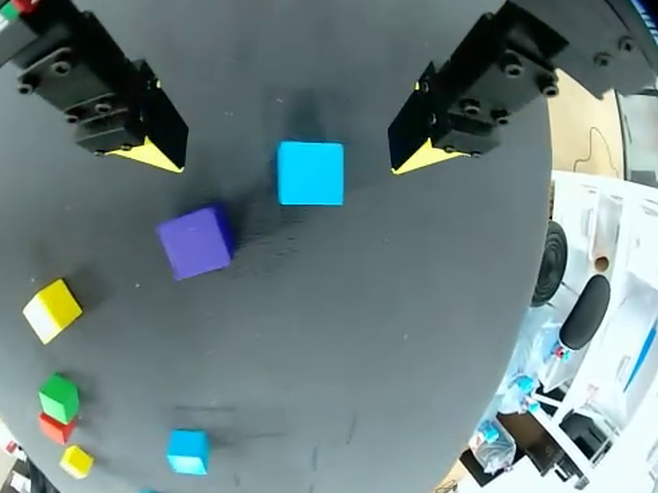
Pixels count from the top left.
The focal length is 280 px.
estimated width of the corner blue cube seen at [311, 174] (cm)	3.2
